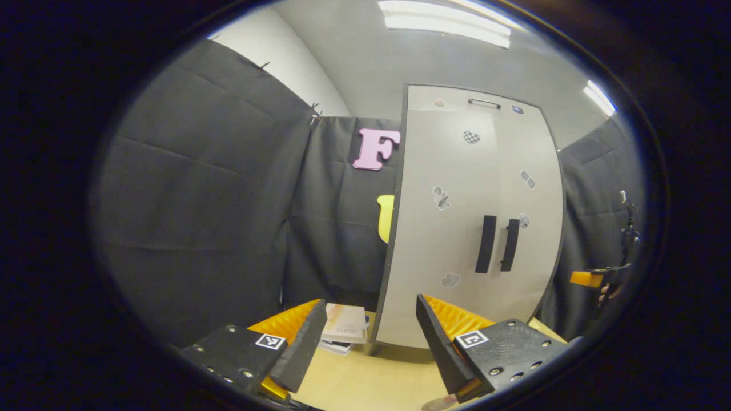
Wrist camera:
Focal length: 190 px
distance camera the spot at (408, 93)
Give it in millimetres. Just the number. 513
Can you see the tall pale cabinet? Yes.
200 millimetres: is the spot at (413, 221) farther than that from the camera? Yes.
